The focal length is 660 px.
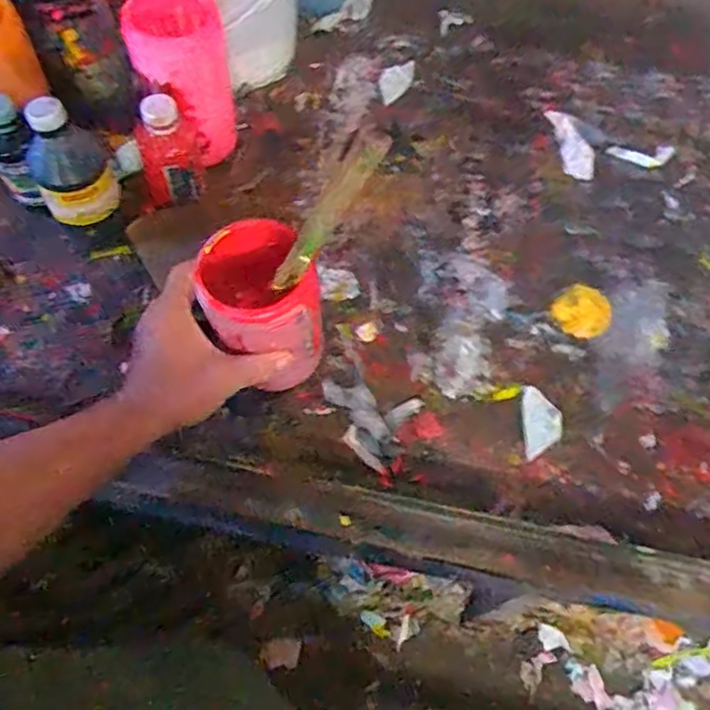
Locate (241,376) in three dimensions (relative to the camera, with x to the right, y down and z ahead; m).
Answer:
(-0.096, 0.018, 0.553)

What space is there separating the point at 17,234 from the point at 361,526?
518mm

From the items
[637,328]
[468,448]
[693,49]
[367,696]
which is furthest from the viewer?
[367,696]

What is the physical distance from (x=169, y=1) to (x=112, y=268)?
0.983ft

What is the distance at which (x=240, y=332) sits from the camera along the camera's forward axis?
525 mm

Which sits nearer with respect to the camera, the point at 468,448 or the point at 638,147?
the point at 468,448

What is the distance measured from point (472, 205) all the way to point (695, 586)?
0.458 m

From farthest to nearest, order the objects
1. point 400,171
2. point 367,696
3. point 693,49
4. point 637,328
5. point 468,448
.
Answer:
1. point 367,696
2. point 693,49
3. point 400,171
4. point 637,328
5. point 468,448

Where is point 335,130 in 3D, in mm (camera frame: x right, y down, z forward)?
(-24, -286, 833)

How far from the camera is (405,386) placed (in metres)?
0.658

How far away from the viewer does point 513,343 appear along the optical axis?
69.0cm

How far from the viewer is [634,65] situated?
0.913m

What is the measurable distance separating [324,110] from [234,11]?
0.511ft

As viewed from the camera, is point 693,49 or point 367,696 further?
point 367,696

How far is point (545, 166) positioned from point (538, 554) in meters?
0.469

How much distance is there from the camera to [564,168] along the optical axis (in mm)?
808

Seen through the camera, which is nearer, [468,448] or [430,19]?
[468,448]

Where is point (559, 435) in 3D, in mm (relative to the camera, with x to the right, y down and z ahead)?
(200, 78, 640)

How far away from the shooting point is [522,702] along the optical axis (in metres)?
1.476

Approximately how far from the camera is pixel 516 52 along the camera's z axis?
3.006ft

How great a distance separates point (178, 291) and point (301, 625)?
113.2 cm

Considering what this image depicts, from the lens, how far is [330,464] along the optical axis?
0.629 meters

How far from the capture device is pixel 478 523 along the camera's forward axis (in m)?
0.599
